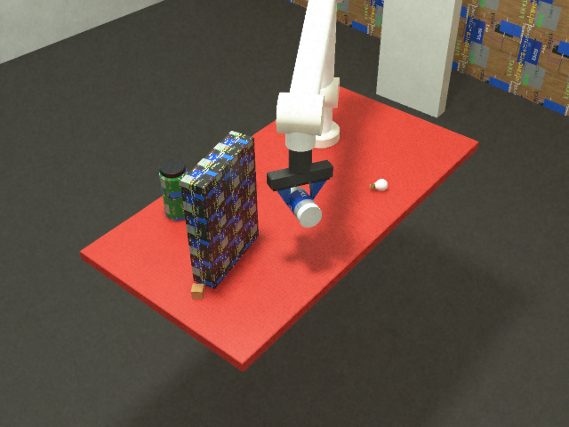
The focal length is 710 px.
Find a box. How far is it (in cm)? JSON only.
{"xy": [220, 208], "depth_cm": 149.0}
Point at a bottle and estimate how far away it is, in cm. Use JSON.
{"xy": [304, 207], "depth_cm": 151.6}
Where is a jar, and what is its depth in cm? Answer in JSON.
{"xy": [172, 188], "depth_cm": 168.8}
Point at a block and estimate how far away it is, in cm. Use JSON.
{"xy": [197, 291], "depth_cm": 154.8}
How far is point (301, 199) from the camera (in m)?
1.537
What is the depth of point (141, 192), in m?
3.218
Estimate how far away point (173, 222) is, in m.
1.758
